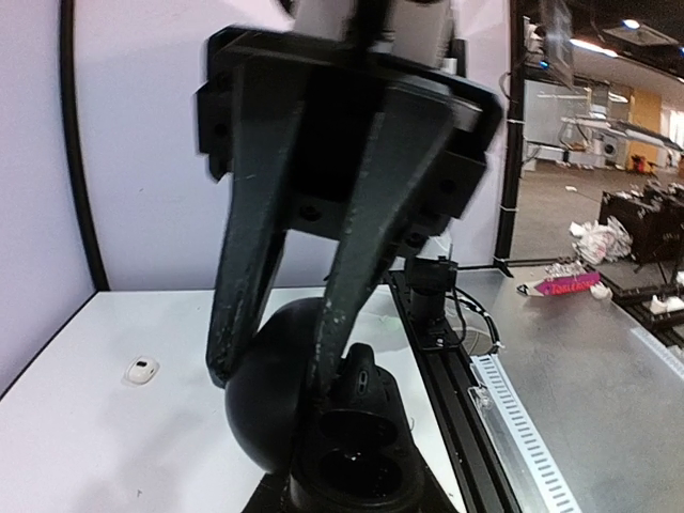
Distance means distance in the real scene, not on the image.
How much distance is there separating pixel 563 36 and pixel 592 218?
3835mm

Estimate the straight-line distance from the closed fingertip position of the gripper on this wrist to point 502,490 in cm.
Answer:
35.2

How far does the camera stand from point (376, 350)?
58.0 cm

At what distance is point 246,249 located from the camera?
0.303 feet

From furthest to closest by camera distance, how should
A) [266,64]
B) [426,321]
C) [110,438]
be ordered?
[426,321]
[110,438]
[266,64]

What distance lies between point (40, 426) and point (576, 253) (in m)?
3.469

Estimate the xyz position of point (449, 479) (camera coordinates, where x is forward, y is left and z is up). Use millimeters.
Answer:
(344, -128, -246)

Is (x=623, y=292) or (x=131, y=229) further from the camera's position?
(x=131, y=229)

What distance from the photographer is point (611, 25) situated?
127.26 inches

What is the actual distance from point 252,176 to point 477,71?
0.775 meters

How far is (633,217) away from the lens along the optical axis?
2.435 m

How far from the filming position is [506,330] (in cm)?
60.2

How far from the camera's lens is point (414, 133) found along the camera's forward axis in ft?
0.285

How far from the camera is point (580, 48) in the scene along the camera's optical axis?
374.4 cm

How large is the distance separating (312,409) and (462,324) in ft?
1.974

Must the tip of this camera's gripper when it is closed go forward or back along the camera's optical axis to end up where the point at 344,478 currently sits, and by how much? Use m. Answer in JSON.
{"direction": "back", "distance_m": 0.028}

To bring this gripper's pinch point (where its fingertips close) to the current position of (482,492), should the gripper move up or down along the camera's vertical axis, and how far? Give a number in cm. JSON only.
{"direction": "down", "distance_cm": 20.0}

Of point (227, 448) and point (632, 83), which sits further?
point (632, 83)

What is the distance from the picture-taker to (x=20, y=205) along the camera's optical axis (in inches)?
21.31

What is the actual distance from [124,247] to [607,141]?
1.180 m

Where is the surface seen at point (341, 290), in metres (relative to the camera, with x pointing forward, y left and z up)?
(0.095, -0.002, -0.008)

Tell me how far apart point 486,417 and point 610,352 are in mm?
299

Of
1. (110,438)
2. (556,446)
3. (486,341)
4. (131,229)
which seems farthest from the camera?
(131,229)

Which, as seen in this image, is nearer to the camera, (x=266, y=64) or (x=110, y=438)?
(x=266, y=64)

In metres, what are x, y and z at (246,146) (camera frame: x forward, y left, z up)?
(0.087, 0.022, 0.028)

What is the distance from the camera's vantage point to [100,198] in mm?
764

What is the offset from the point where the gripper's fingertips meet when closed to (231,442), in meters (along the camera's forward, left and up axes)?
(0.313, 0.131, -0.176)
